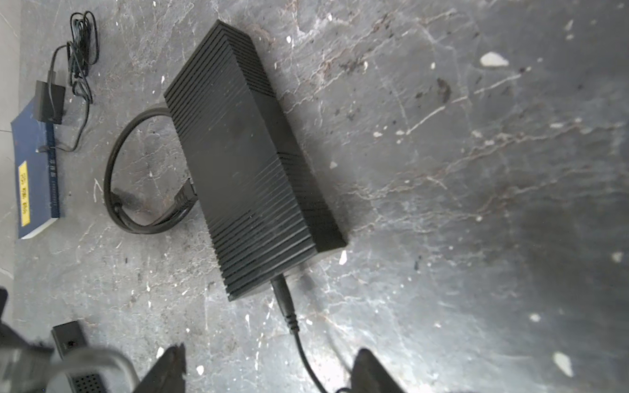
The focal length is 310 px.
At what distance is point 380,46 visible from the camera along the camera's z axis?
15.4 centimetres

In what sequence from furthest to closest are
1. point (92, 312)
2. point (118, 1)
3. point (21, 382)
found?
1. point (92, 312)
2. point (118, 1)
3. point (21, 382)

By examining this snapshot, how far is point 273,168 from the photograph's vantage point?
156mm

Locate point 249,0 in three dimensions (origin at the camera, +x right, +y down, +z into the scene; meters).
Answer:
(-0.044, -0.121, 0.198)

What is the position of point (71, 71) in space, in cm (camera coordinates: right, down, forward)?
(-28.7, -13.8, 32.6)

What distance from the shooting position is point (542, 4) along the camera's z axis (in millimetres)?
124

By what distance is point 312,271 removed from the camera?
174mm

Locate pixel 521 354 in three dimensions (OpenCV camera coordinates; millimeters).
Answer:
(74, 53, 129)

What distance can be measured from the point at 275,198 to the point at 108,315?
26.6 cm

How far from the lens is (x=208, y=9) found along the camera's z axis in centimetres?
21.9

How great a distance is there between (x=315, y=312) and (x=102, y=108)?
1.007ft

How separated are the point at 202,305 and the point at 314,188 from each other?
125mm

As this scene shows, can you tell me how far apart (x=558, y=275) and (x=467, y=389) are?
0.178ft

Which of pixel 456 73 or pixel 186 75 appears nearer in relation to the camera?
pixel 456 73

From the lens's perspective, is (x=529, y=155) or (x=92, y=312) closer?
(x=529, y=155)

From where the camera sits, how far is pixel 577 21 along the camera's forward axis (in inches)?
4.72

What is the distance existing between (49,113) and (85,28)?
0.122 meters

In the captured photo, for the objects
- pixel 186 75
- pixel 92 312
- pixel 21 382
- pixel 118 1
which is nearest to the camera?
pixel 21 382

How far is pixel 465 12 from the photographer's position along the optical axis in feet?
0.447

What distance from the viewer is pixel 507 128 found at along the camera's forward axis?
0.130m

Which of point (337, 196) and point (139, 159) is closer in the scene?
point (337, 196)

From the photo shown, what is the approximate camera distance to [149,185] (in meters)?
0.260

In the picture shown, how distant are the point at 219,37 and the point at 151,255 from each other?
0.594ft
